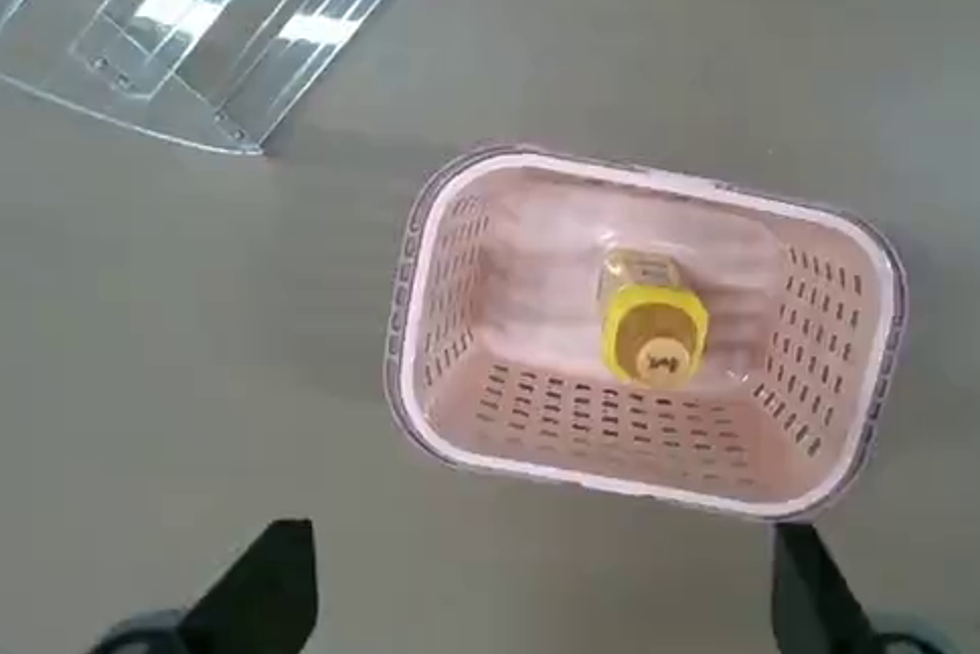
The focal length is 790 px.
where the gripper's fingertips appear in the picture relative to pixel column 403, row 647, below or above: above
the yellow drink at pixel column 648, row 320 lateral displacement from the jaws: right by 4 cm
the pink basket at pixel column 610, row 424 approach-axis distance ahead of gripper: 37 cm
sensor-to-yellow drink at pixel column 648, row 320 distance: 45 cm
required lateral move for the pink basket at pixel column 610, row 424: right
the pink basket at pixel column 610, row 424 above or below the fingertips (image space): above
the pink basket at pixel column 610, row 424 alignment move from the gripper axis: right by 2 cm, down by 9 cm
